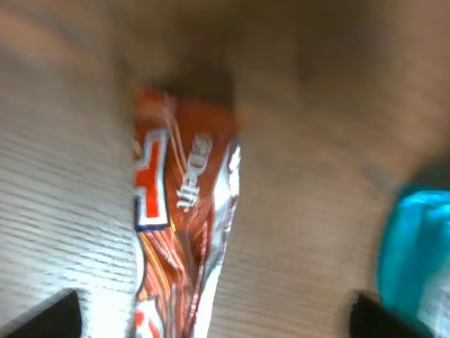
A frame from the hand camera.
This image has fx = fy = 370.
### Please report the left/right offset of the red-orange candy wrapper seen at (186, 130) from the gripper. Use cm.
left by 0.9 centimeters

### what's the forward distance to the red-orange candy wrapper seen at (186, 130) from the fingertips along the approach axis
Use cm.
approximately 5.6 centimeters

### Report the red-orange candy wrapper seen at (186, 130)'s offset above or below the gripper's aim line in the gripper's frame. Use cm.
up by 3.1 centimeters

